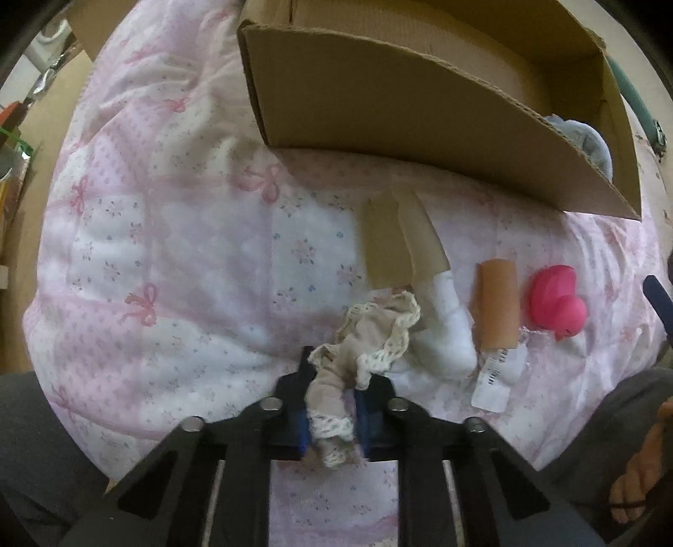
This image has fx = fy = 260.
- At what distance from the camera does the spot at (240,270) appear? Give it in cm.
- 10.9 cm.
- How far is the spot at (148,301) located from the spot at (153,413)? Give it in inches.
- 2.1 in.
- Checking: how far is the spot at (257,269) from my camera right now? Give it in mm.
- 110 mm.
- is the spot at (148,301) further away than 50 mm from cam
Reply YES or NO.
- YES.
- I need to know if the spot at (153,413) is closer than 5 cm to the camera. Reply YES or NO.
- NO.
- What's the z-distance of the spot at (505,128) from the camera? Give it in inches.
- 2.5 in.
